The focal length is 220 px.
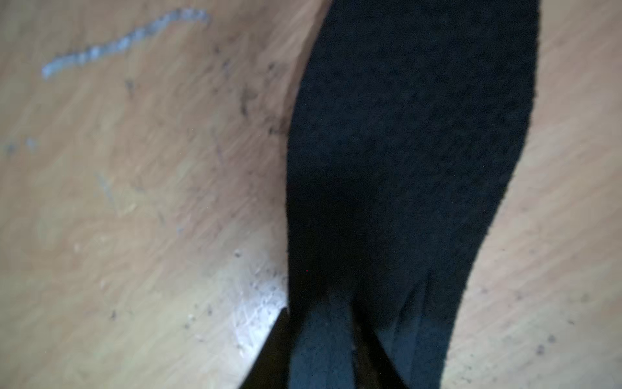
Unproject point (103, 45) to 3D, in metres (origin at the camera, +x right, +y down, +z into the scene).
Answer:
(-0.074, -0.049, 0.077)

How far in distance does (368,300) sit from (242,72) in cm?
9.6

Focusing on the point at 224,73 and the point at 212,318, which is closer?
the point at 224,73

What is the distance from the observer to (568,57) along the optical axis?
7.3cm

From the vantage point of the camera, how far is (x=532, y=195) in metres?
0.083

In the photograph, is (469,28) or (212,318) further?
(212,318)

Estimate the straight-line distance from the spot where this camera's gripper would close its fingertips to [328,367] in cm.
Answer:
2.2

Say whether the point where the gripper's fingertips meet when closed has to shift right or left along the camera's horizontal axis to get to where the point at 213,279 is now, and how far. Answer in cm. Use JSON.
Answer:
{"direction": "left", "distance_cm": 4.4}

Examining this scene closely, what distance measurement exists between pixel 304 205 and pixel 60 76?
3.91 inches

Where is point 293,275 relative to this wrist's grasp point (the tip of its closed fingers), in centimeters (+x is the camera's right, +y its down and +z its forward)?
(-0.8, -1.9, -0.5)

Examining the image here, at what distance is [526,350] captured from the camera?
99 millimetres

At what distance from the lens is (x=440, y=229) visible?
0.282 feet

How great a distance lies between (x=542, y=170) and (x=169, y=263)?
153mm

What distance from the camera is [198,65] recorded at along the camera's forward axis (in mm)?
77

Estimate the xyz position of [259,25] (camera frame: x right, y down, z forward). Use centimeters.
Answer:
(-1.8, -5.3, 7.4)

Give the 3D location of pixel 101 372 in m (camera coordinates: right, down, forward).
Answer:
(-0.107, 0.085, 0.110)

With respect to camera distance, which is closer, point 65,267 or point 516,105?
point 516,105

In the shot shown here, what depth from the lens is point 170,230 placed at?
0.300 feet

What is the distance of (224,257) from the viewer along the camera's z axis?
0.306ft

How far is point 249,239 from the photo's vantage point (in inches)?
3.57

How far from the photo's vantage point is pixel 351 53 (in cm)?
7.3

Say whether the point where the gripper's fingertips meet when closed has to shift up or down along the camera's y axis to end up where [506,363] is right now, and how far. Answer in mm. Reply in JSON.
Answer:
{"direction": "down", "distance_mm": 23}

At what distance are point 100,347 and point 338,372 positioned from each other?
11.6 cm

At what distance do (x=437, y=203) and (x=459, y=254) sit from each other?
0.92 inches

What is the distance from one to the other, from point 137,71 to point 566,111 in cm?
15.3
